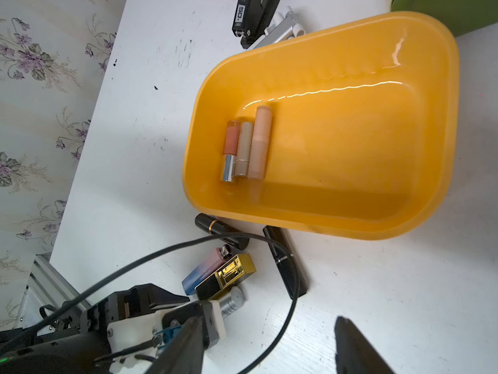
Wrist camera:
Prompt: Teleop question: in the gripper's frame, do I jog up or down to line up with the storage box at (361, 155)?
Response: Up.

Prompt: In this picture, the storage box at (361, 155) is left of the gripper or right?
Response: Right.

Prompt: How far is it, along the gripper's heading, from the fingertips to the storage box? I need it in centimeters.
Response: 16.3 cm.

